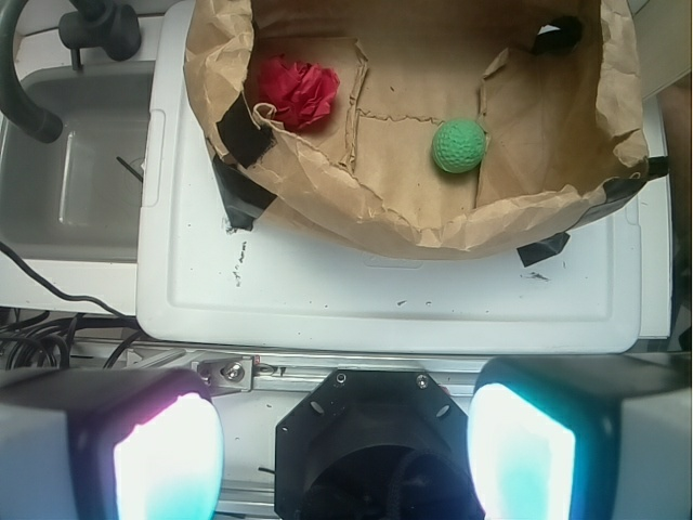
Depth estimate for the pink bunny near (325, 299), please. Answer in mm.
Not in frame
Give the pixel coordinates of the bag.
(357, 211)
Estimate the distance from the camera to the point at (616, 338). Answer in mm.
277 mm
